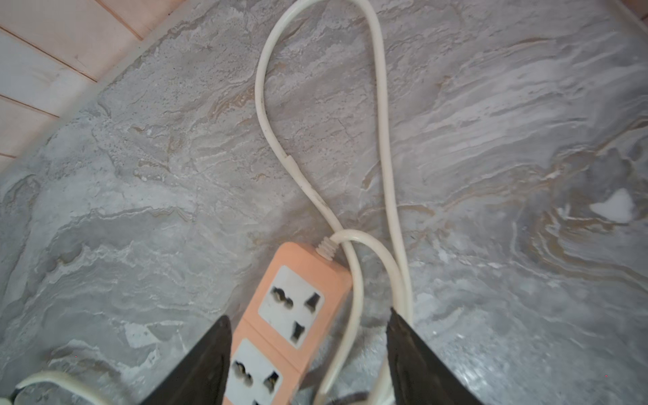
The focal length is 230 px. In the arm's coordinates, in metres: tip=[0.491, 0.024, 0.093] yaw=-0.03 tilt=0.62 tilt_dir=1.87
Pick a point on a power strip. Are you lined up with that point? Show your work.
Power strip: at (298, 259)
Going straight down, the gripper lands at: (328, 298)
Offset right in the image ~ -0.020 m
Offset up in the image ~ 0.020 m
Image right, in the arm's axes = (cos(yaw), sin(yaw)) = (cos(-0.03), sin(-0.03)) = (1.000, -0.030)
Image up, in the arm's axes = (-sin(yaw), cos(yaw)) = (0.030, 1.000)
Move = offset right * image right + offset up * image up = -0.020 * (1.000, -0.030) + 0.020 * (0.030, 1.000) = (-0.019, 0.021) m
New position = tip + move = (0.491, 0.024) + (-0.019, 0.021) = (0.472, 0.045) m
Length of the move = sqrt((-0.019)**2 + 0.021**2) = 0.028 m
Lined up (within 0.02 m)? 0.028 >= 0.02, so no
